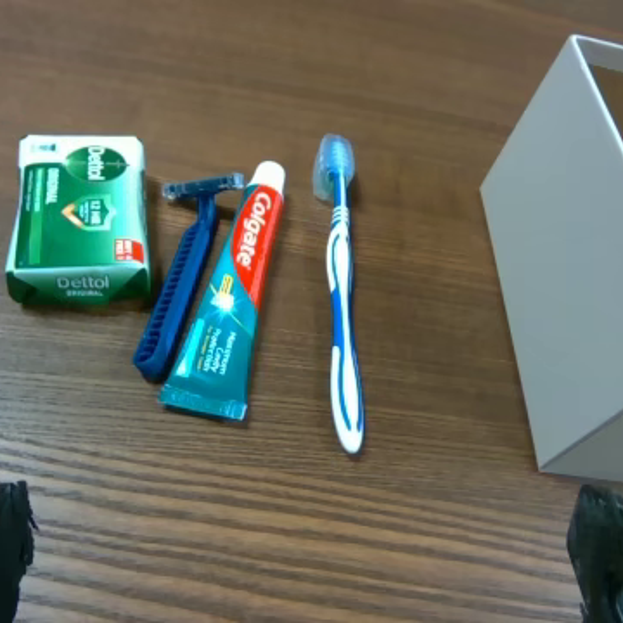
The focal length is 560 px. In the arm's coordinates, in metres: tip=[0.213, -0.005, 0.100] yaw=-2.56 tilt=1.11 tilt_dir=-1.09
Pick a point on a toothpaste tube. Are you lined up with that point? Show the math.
Toothpaste tube: pixel (205, 390)
Where the gripper would land, going straight down: (232, 621)
Offset right in the picture ~ -0.019 m
Offset up in the picture ~ 0.082 m
Picture right, in the arm's axes = (cos(yaw), sin(yaw)) = (cos(-2.56), sin(-2.56)) = (-0.836, -0.549)
Picture up, in the arm's axes = (-sin(yaw), cos(yaw)) = (0.549, -0.836)
Move = offset right * picture right + offset up * picture up = -0.019 * (-0.836, -0.549) + 0.082 * (0.549, -0.836) = (0.061, -0.058) m
New position = tip + move = (0.213, -0.005) + (0.061, -0.058) = (0.274, -0.063) m
Distance to move = sqrt(0.061**2 + (-0.058)**2) = 0.084 m
Lined up (within 0.02 m)? 0.084 >= 0.02, so no
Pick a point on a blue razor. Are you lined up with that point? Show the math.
Blue razor: pixel (154, 353)
Where the gripper would land, going straight down: (232, 621)
Offset right in the picture ~ -0.041 m
Offset up in the picture ~ 0.095 m
Picture right, in the arm's axes = (cos(yaw), sin(yaw)) = (cos(-2.56), sin(-2.56)) = (-0.836, -0.549)
Picture up, in the arm's axes = (-sin(yaw), cos(yaw)) = (0.549, -0.836)
Move = offset right * picture right + offset up * picture up = -0.041 * (-0.836, -0.549) + 0.095 * (0.549, -0.836) = (0.086, -0.057) m
New position = tip + move = (0.213, -0.005) + (0.086, -0.057) = (0.299, -0.062) m
Distance to move = sqrt(0.086**2 + (-0.057)**2) = 0.103 m
Lined up (within 0.02 m)? 0.103 >= 0.02, so no
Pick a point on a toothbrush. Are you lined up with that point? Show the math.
Toothbrush: pixel (334, 166)
Where the gripper would land, going straight down: (232, 621)
Offset right in the picture ~ 0.036 m
Offset up in the picture ~ 0.218 m
Picture right, in the arm's axes = (cos(yaw), sin(yaw)) = (cos(-2.56), sin(-2.56)) = (-0.836, -0.549)
Picture up, in the arm's axes = (-sin(yaw), cos(yaw)) = (0.549, -0.836)
Move = offset right * picture right + offset up * picture up = 0.036 * (-0.836, -0.549) + 0.218 * (0.549, -0.836) = (0.090, -0.202) m
New position = tip + move = (0.213, -0.005) + (0.090, -0.202) = (0.303, -0.207) m
Distance to move = sqrt(0.090**2 + (-0.202)**2) = 0.221 m
Lined up (within 0.02 m)? 0.221 >= 0.02, so no
